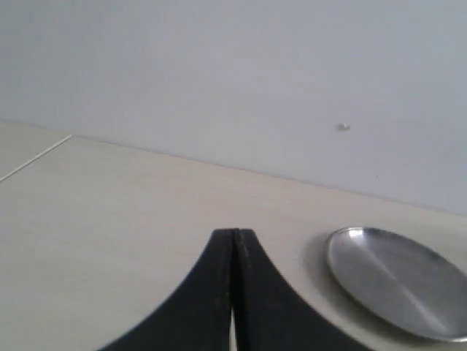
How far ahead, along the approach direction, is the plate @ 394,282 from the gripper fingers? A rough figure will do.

29 centimetres.

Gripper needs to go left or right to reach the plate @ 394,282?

Right.

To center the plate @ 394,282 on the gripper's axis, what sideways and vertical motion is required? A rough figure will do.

Right 21 centimetres and down 25 centimetres.

